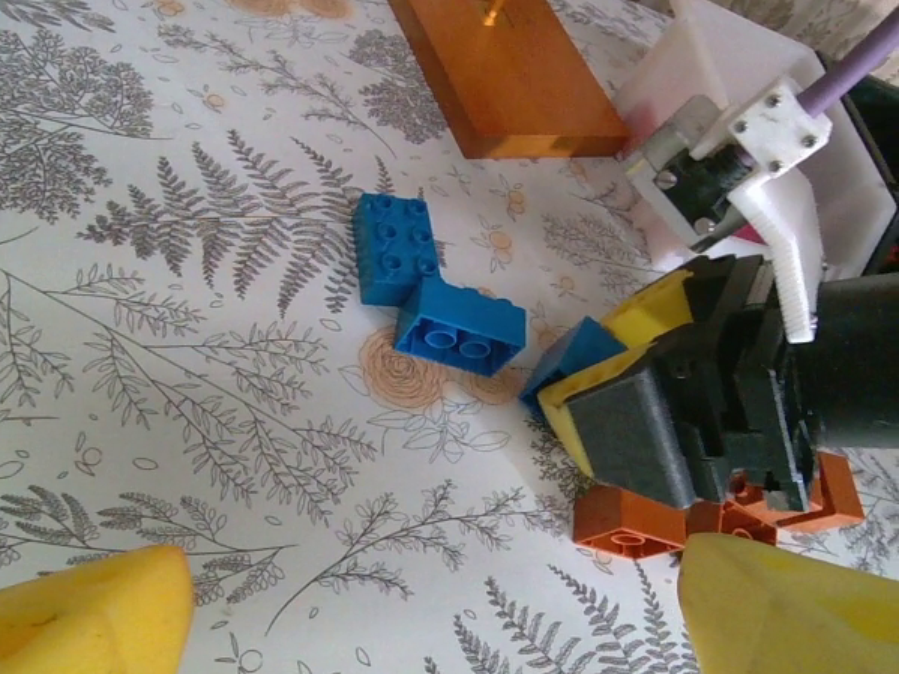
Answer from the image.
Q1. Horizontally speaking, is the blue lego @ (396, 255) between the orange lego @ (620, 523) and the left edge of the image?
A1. yes

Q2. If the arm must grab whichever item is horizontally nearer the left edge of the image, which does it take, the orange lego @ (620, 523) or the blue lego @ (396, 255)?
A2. the blue lego

